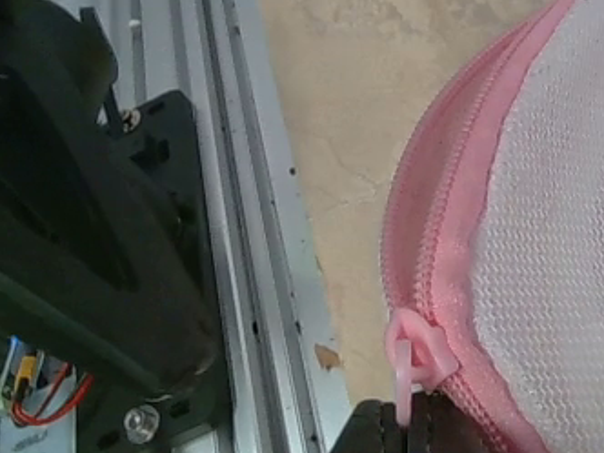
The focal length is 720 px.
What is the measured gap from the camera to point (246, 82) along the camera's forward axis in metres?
0.41

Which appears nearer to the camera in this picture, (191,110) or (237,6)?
(191,110)

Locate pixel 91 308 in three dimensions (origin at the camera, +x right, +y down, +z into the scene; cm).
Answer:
(-2.6, 1.0, 9.3)

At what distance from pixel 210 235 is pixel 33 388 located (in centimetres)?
10.2

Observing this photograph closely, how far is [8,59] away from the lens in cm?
12.4

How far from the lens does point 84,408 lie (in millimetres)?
327

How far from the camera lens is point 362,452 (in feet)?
0.26

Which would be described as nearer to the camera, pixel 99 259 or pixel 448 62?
pixel 99 259

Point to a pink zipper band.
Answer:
[428, 170]

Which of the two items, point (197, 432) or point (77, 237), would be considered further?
point (197, 432)

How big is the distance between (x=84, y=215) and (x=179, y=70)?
1.122 feet

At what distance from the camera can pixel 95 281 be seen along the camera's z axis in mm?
97

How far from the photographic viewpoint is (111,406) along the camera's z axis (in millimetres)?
320

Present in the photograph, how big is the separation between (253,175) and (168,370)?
280 mm

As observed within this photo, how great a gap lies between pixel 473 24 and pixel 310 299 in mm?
157

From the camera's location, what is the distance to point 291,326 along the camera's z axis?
32.1 cm

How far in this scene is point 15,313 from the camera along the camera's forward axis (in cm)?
9.2

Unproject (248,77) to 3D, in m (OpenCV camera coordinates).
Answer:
(-0.030, -0.086, 0.413)
